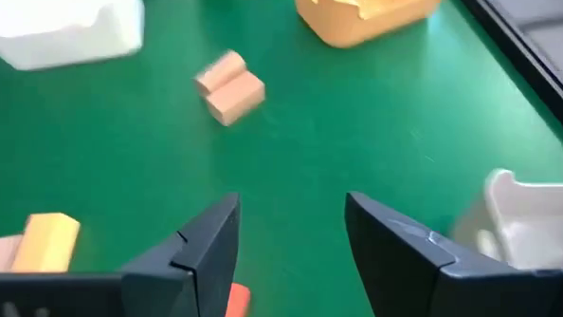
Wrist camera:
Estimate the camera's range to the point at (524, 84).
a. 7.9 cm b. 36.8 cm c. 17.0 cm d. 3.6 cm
b

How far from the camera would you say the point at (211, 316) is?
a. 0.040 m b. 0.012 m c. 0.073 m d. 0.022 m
c

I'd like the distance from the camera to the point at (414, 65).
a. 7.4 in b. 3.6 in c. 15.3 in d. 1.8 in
c

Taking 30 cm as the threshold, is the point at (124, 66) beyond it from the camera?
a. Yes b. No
a

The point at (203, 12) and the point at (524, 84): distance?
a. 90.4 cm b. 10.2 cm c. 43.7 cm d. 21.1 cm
c

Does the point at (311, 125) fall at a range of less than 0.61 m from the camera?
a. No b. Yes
b

